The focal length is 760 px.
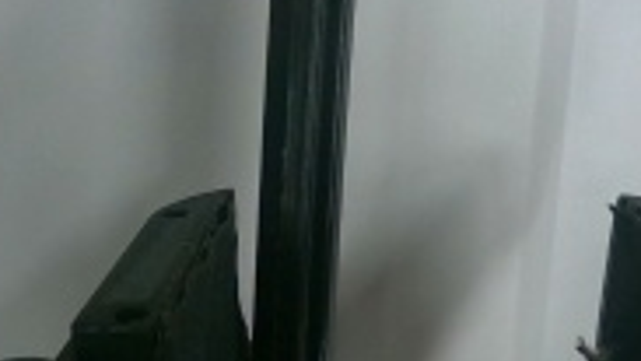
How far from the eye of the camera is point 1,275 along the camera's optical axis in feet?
0.487

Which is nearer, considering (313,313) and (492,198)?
(313,313)

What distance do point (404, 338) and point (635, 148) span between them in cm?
6.1

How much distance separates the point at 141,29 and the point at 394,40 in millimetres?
48

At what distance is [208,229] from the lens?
0.094 metres

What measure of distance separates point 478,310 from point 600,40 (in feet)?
0.195

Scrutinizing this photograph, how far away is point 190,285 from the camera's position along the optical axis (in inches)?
3.23

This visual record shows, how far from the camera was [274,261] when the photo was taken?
82mm

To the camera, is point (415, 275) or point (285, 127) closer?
point (285, 127)

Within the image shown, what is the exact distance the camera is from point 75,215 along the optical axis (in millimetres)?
147

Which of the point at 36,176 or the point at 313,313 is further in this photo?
the point at 36,176

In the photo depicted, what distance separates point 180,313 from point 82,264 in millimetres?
73

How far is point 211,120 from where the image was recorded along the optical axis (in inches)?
5.90

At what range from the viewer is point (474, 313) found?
153 mm

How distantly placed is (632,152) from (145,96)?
3.84 inches

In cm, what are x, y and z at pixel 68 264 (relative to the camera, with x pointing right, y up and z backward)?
(-4.7, -1.6, -14.4)

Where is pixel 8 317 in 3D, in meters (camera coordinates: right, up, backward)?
(-0.059, -0.026, -0.146)

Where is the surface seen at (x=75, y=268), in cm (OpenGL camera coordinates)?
(-4.6, -1.7, -14.4)

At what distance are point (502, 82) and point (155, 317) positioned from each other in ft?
0.322

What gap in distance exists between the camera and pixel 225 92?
150 mm

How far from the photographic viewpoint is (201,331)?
8.4 centimetres
